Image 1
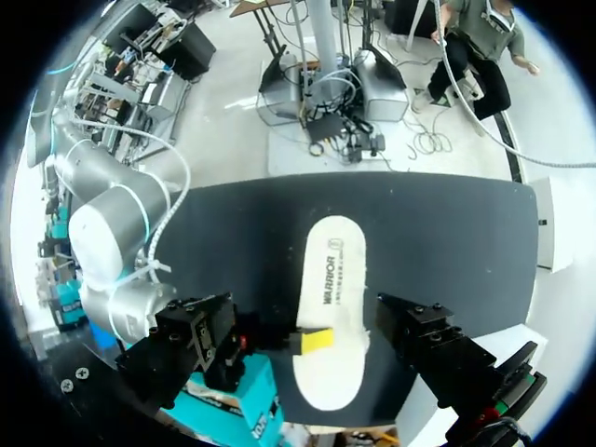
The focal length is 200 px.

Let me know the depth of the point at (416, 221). 32.7 cm
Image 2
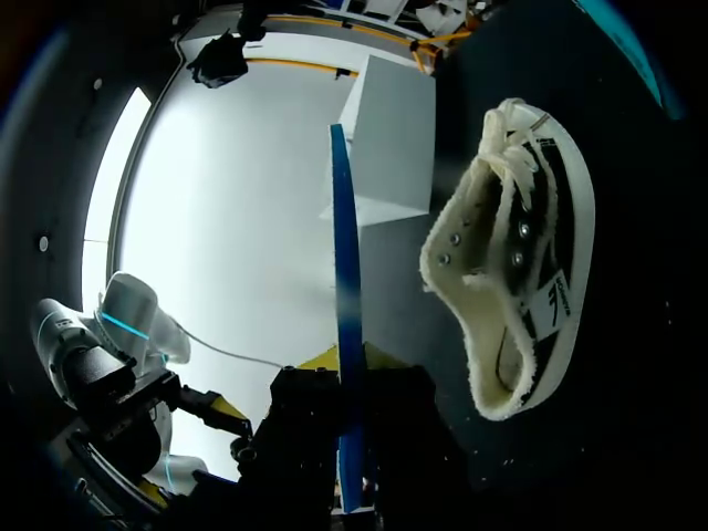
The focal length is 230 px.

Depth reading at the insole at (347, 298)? 8.0 cm
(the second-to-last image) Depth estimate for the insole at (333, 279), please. 20.1 cm
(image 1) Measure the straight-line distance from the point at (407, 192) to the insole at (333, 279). 24.2 cm
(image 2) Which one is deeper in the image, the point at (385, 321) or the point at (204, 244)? The point at (204, 244)
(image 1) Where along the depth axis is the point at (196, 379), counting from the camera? 25.9 cm
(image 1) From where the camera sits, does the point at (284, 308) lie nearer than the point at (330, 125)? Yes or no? Yes
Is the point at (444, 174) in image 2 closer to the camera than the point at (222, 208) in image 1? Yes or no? Yes
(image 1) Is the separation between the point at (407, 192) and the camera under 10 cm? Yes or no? No
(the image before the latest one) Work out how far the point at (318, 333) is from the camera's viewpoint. 18.1 cm
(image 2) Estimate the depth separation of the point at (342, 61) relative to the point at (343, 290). 133.0 cm
